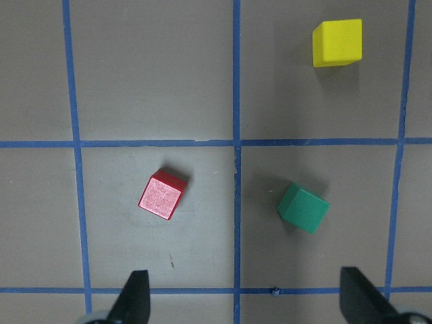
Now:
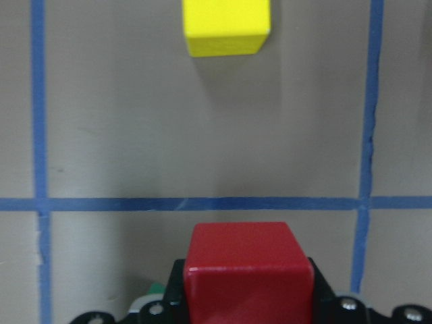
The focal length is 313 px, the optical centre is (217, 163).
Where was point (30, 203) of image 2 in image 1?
[231, 142]
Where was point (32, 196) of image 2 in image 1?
[232, 138]
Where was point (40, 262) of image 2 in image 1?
[236, 172]
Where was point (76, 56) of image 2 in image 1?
[257, 68]
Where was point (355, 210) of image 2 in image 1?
[395, 145]
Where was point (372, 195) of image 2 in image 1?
[404, 137]
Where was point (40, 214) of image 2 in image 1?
[236, 148]
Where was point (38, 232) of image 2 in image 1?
[235, 156]
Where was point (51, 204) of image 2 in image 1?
[241, 142]
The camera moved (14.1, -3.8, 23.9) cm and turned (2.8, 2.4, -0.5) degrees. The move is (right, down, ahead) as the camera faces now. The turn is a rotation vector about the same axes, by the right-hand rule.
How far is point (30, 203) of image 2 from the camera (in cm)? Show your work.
Same point in image 1: (231, 142)
Lens distortion: small
Corrected for the turn = (231, 142) rotated by (-2.8, -2.4, 0.5) degrees = (218, 157)
Shift in x = 218 - 30 = 188 px
Pixels from centre = 218 - 217 = 1 px
Depth = (focal length * move right - pixels from centre * move ahead) / shift = (313 * 14.1 - 1 * 23.9) / 188 = (4413.3 - 23.9) / 188 = 4389.4 / 188 = 23.3 cm
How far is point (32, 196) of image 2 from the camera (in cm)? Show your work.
Same point in image 1: (232, 138)
Lens distortion: small
Corrected for the turn = (232, 138) rotated by (-2.8, -2.4, 0.5) degrees = (219, 153)
Shift in x = 219 - 32 = 187 px
Pixels from centre = 219 - 217 = 2 px
Depth = (focal length * move right - pixels from centre * move ahead) / shift = (313 * 14.1 - 2 * 23.9) / 187 = (4413.3 - 47.8) / 187 = 4365.5 / 187 = 23.3 cm
